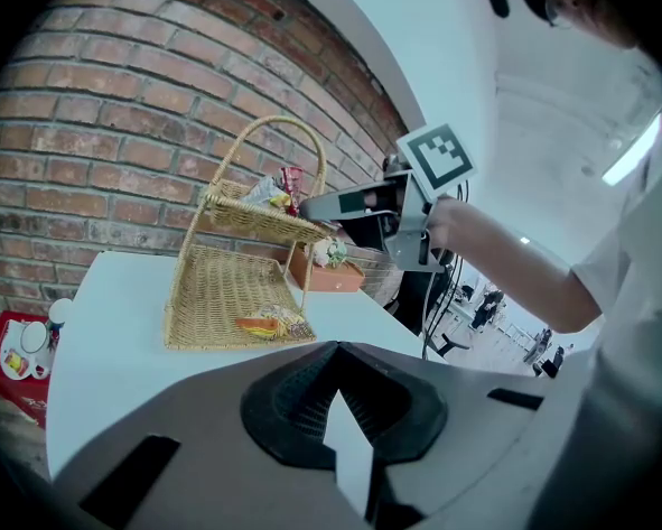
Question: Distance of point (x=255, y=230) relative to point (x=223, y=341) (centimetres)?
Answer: About 17.2cm, straight-line.

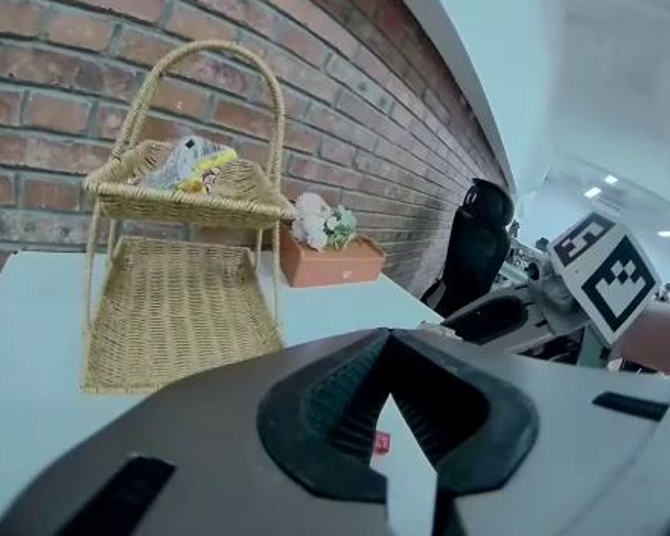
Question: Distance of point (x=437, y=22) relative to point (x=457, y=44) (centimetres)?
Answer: About 9.1cm, straight-line.

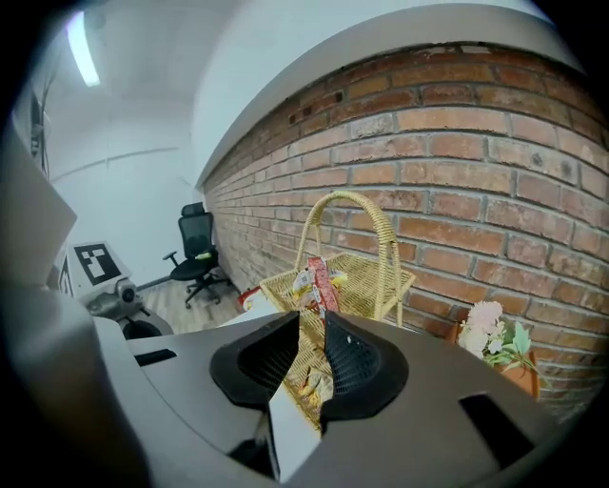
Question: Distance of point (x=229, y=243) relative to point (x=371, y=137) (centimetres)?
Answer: About 145.5cm, straight-line.

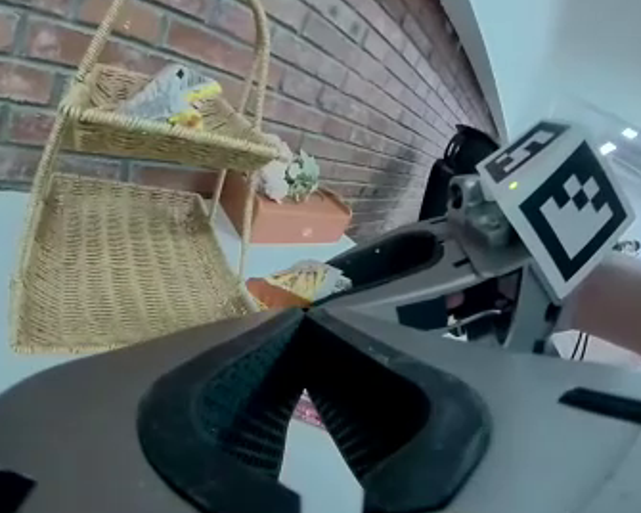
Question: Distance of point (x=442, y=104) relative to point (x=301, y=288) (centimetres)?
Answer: About 119.3cm, straight-line.

